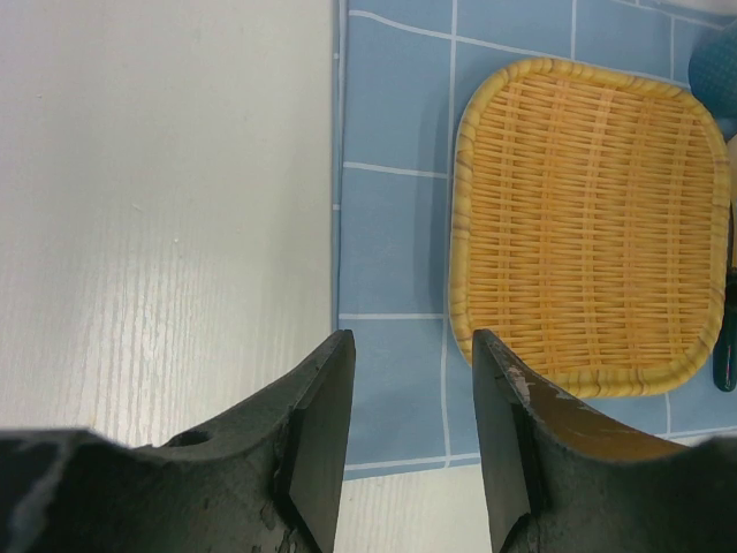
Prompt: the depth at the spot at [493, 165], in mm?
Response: around 278 mm

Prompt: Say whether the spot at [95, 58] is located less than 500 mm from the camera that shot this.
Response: yes

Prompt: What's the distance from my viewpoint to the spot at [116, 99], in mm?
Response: around 250 mm

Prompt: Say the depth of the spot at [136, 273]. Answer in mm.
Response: around 253 mm

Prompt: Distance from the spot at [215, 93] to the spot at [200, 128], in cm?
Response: around 1.9 cm

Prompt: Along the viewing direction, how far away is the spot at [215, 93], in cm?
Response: around 26.0 cm

